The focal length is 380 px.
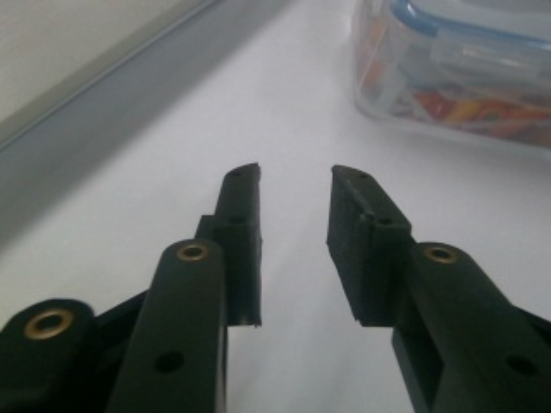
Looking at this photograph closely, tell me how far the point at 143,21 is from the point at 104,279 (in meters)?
0.147

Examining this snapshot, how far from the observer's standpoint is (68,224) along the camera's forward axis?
161mm

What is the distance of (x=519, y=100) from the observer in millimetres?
191

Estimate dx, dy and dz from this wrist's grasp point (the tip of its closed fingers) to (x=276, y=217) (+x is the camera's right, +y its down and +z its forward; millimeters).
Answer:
(-8, 3, 69)

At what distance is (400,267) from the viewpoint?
0.082 m

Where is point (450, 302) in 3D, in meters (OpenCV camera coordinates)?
(0.030, 0.016, 0.064)

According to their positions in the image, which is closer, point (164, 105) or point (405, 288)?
point (405, 288)

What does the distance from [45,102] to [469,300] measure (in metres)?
0.195

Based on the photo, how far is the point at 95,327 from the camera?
0.062 meters

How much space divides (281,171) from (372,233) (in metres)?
0.117

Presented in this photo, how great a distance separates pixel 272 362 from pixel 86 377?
3.99 inches

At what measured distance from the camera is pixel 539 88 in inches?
7.15

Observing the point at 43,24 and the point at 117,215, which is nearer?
the point at 117,215

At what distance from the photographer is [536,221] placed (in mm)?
207

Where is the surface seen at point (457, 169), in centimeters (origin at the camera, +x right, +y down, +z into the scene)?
(10.4, -2.1, 21.5)

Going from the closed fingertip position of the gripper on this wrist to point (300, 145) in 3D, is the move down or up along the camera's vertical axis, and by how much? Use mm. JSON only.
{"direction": "up", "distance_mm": 35}

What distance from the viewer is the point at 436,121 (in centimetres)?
21.2

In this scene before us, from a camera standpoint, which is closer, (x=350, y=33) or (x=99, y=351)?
(x=99, y=351)

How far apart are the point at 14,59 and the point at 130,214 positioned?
0.100 m

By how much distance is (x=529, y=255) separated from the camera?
195 mm

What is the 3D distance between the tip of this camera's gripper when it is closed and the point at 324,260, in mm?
68

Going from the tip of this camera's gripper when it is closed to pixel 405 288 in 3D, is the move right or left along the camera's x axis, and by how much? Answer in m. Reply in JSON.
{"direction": "right", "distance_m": 0.019}

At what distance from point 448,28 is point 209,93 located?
0.124m

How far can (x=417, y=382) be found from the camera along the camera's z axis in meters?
0.071

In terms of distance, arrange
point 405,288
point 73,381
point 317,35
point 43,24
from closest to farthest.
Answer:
point 73,381 < point 405,288 < point 43,24 < point 317,35

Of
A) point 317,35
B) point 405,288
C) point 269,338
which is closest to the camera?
point 405,288

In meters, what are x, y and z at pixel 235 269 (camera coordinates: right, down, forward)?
(-0.009, 0.014, 0.084)
